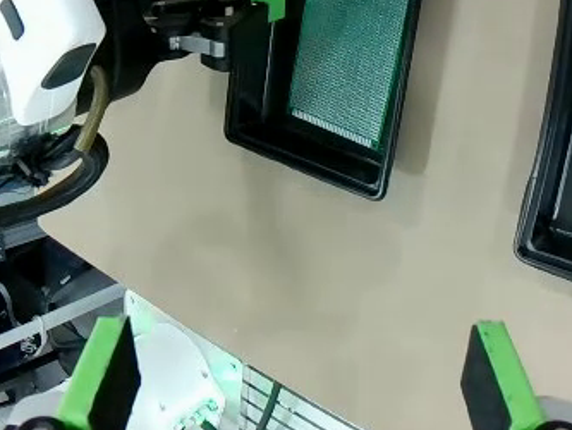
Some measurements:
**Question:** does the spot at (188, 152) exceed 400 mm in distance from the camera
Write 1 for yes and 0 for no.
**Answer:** 1

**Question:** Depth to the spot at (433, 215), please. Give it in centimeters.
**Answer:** 39.1

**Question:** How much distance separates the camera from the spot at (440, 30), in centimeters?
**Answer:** 35.1

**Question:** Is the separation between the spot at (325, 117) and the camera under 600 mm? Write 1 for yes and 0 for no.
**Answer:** 1

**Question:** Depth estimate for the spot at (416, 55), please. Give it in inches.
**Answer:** 14.4

